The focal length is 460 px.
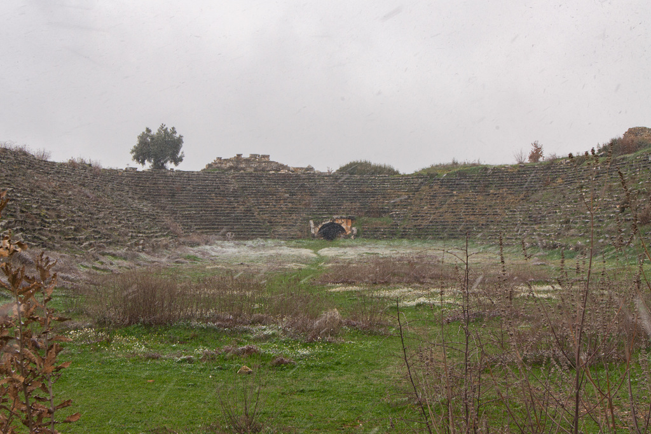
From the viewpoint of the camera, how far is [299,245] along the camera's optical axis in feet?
96.0

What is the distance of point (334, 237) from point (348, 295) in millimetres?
20892

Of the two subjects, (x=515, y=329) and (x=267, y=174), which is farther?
(x=267, y=174)

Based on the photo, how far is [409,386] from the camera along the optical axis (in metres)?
5.69

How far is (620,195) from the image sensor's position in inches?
917

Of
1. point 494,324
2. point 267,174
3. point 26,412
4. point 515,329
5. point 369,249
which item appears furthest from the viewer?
point 267,174

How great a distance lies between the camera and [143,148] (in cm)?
4869

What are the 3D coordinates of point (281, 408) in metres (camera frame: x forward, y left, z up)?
(5.21, 0.49, -2.15)

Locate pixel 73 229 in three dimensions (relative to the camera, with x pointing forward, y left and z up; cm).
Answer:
(2159, 1171, -58)

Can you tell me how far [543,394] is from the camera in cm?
291

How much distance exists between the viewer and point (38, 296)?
10938mm

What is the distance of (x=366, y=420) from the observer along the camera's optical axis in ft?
16.4

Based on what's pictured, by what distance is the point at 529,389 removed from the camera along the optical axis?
2.35 m

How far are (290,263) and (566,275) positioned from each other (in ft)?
56.9

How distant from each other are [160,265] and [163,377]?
12723 mm

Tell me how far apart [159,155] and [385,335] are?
45.4 metres

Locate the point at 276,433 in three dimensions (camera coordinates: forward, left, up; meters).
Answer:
(4.64, 0.49, -2.16)

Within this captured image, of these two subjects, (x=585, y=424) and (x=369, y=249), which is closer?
(x=585, y=424)

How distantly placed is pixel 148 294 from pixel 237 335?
2.09 meters

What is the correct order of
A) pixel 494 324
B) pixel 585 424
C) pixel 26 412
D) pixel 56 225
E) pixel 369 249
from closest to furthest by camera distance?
pixel 26 412
pixel 585 424
pixel 494 324
pixel 56 225
pixel 369 249

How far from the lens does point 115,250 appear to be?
20.2 m

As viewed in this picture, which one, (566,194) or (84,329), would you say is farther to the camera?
(566,194)

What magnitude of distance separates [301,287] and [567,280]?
34.3ft
